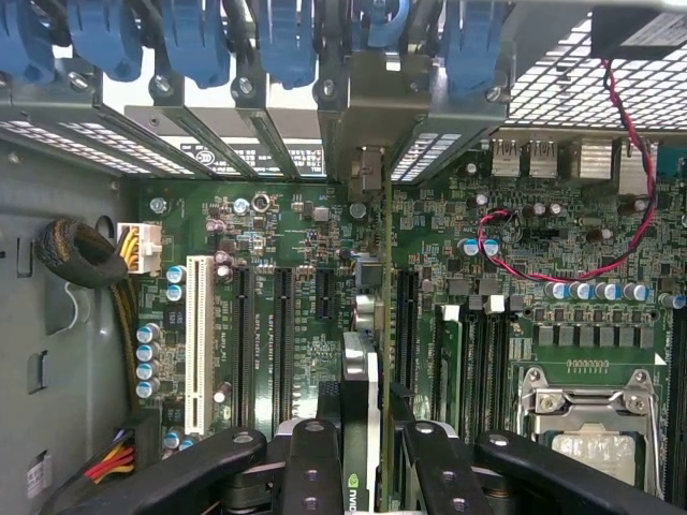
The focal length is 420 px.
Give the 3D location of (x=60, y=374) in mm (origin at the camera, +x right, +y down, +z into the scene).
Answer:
(-113, 45, 167)

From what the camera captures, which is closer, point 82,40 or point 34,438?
point 82,40

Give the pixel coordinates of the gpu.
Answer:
(362, 322)

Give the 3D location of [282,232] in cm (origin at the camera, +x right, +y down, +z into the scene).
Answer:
(-3.0, -1.5, 21.3)

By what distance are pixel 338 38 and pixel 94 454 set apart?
0.656 ft

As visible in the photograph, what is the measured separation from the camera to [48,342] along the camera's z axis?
160mm

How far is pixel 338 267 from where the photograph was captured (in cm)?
21.4

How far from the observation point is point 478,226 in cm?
21.2

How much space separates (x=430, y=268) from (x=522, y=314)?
0.053 metres

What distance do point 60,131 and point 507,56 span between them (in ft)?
0.422

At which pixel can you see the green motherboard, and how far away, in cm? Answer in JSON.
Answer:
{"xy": [290, 226], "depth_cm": 21.3}

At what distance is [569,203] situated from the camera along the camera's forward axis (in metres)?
0.213

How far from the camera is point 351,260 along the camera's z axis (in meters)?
0.214

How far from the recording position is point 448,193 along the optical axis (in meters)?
0.214

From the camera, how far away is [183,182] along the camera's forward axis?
0.694 ft

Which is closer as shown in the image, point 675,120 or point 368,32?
point 368,32

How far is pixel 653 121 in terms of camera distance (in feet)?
0.549

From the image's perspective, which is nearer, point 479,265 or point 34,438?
point 34,438

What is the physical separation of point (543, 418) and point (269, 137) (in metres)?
0.190
